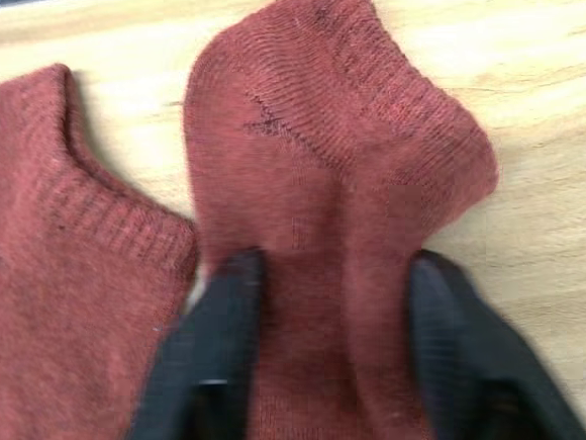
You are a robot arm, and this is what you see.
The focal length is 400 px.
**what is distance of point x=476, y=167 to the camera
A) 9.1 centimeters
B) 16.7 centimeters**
A

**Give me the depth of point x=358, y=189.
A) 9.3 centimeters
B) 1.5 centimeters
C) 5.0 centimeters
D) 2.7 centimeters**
A

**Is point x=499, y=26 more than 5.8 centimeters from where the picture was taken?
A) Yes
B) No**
A

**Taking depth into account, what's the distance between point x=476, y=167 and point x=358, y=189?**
2.8 centimeters

